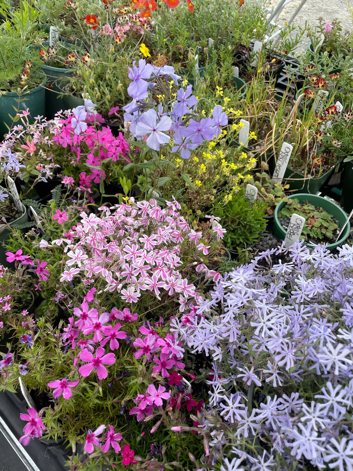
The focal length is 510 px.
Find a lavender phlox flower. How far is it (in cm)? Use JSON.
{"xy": [153, 128], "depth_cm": 59.4}
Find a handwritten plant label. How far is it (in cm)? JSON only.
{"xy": [282, 162], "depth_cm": 87.4}
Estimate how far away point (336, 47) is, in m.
1.092
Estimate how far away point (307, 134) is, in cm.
90.8
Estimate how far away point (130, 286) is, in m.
0.587
